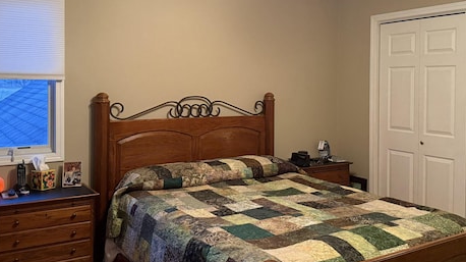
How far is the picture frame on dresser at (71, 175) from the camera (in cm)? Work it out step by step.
Edges: (72, 161), (72, 186)
Physical span ≈ 18.3 cm
Span in pixels = 186 - 161 = 25 px
Focal length ≈ 460 px
Depth = focal length × physical span / span in pixels = 460 × 18.3 / 25 = 336.7 cm
